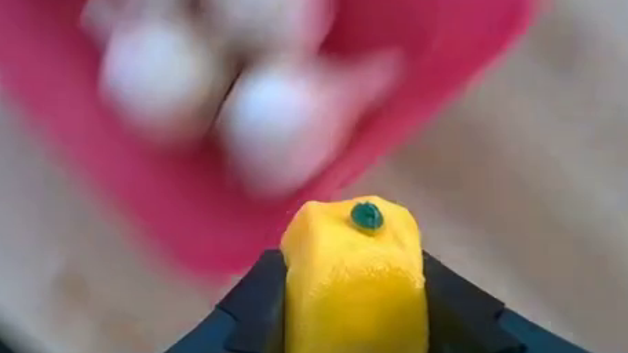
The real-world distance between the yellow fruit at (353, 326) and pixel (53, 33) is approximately 16.8 cm.
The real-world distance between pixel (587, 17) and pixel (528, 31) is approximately 2.1 cm.
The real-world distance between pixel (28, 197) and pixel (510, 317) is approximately 20.1 cm.
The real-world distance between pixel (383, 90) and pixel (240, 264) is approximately 8.9 cm.
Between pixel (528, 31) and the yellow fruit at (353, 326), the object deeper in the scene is pixel (528, 31).
